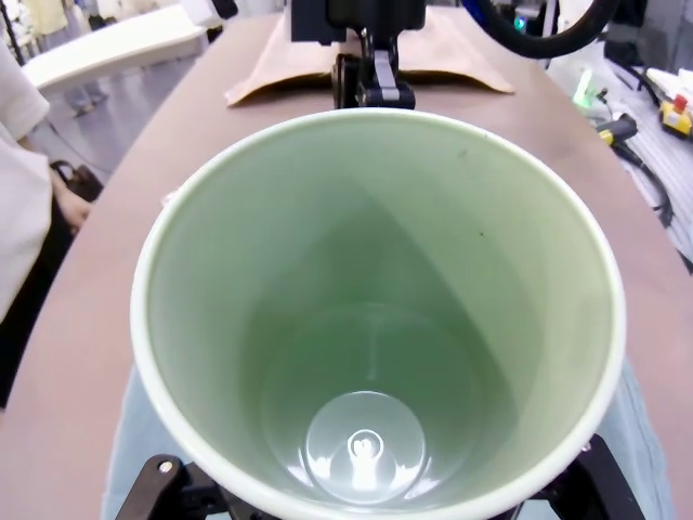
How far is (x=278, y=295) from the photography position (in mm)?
135

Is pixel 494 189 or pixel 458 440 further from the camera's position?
pixel 458 440

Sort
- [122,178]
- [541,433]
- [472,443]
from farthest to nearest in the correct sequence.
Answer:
1. [122,178]
2. [472,443]
3. [541,433]

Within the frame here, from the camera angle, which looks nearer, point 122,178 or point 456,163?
point 456,163

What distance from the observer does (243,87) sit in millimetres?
487

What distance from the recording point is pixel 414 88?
47.6 cm

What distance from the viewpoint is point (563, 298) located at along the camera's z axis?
0.092 metres

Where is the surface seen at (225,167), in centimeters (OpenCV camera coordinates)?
(-3.2, -2.6, 10.0)

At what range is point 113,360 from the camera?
24.5cm

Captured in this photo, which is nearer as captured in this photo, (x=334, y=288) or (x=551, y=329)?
(x=551, y=329)

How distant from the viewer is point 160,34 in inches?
36.95

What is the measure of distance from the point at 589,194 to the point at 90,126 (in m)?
3.109

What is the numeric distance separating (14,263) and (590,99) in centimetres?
105.9

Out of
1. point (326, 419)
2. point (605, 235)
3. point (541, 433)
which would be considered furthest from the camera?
point (605, 235)

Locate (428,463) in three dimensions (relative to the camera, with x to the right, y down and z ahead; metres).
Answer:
(0.035, 0.084, 0.151)

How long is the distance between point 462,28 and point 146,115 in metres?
2.398

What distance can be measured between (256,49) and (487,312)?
26.62 inches

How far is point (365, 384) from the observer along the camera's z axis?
0.173 metres

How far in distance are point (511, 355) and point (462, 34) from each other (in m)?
0.726

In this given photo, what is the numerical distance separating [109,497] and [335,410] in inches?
5.38

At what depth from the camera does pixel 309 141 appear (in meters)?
0.110

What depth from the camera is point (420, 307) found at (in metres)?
0.148

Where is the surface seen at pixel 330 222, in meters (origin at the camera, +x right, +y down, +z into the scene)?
(-0.005, -0.014, 0.129)
